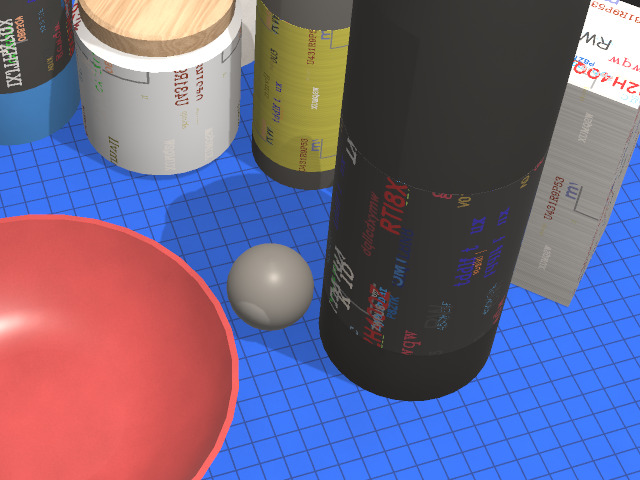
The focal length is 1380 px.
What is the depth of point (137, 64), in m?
0.678
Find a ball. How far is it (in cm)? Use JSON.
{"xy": [270, 286], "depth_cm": 65.7}
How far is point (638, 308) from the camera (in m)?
0.711
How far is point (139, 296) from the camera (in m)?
0.670
